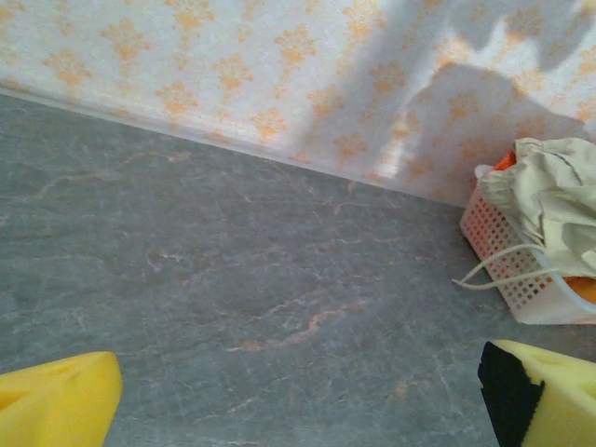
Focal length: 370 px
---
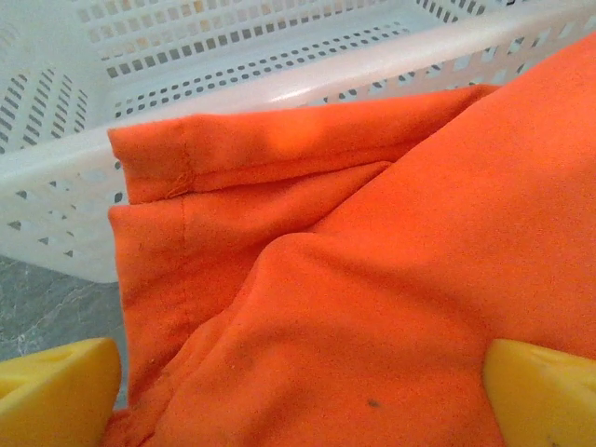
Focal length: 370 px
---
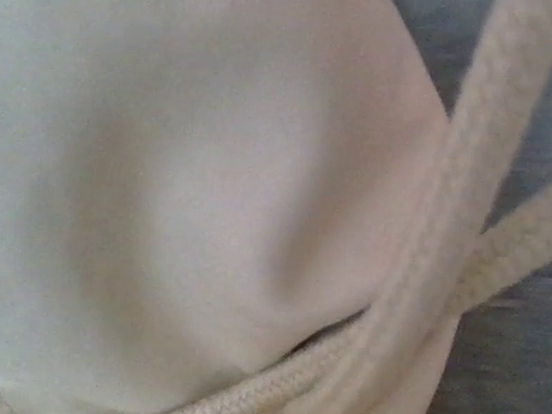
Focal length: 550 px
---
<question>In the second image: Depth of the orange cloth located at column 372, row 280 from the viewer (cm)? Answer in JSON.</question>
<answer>{"result_cm": 9.0}</answer>
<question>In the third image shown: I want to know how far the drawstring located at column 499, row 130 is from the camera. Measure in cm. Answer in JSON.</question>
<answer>{"result_cm": 7.2}</answer>
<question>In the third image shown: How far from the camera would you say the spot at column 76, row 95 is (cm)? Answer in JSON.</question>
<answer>{"result_cm": 8.8}</answer>
